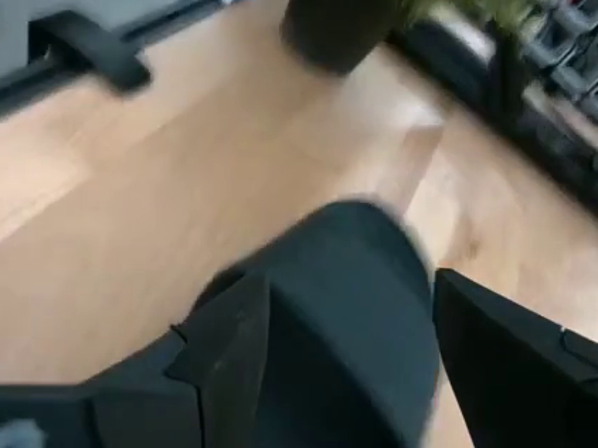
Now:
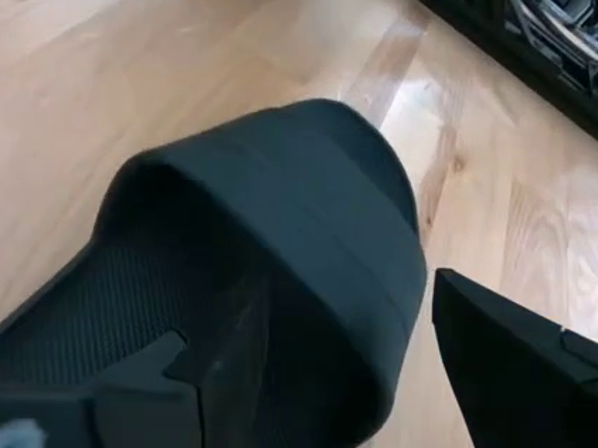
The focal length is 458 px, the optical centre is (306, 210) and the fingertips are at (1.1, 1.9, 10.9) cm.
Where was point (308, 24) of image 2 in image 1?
[346, 119]
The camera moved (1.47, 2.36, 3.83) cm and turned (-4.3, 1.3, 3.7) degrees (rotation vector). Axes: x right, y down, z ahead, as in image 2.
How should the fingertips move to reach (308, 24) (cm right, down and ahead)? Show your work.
In image 1: (346, 119)
Lens distortion: small
With the camera's turn undone = (346, 119) rotated by (4.3, -1.3, -3.7) degrees = (329, 81)
Parallax in y = 81 - 24 = 57 px
Pixels from centre = 81 - 210 = -129 px
Depth = (focal length * move down - pixels from centre * move ahead) / parallax = (458 * 2.36 - (-129) * 3.83) / 57 = (1080.88 - (-494.07)) / 57 = 1574.95 / 57 = 27.6 cm
Right of the camera = (x - centre x) * depth / focal length = (308 - 306) * 27.6 / 458 = 0.1 cm
Down from the camera = (y - centre y) * depth / focal length = (24 - 210) * 27.6 / 458 = -11.2 cm
Offset = (right, down, depth) - fingertips = (0.1, -11.2, 27.6) - (1.1, 1.9, 10.9) = (-1.0, -13.1, 16.7) cm
Between the fingers? no
